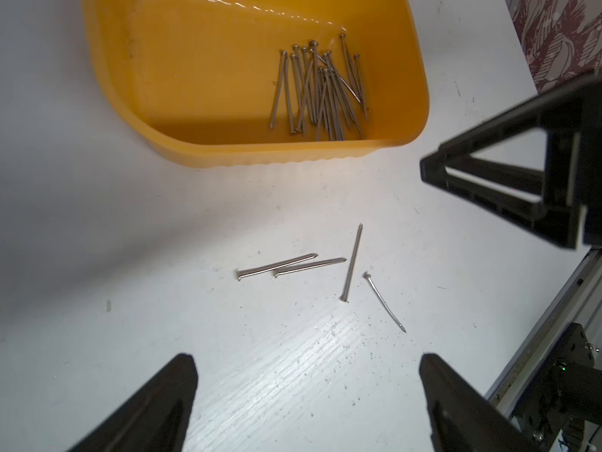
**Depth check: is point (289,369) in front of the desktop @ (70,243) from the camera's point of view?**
No.

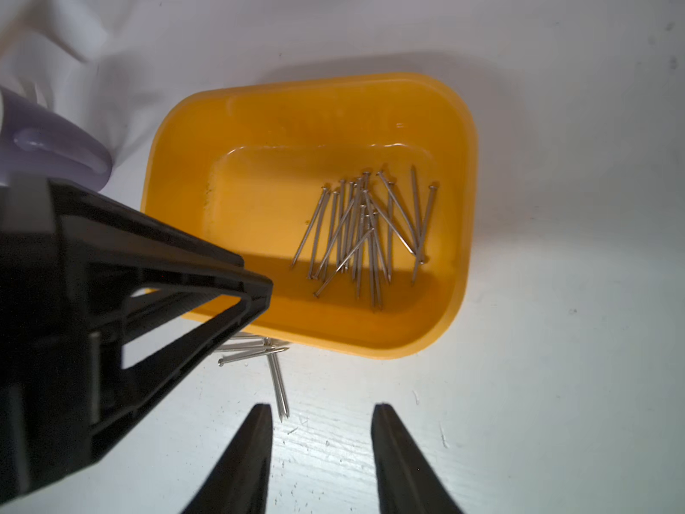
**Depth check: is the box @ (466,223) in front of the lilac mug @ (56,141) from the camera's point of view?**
Yes.

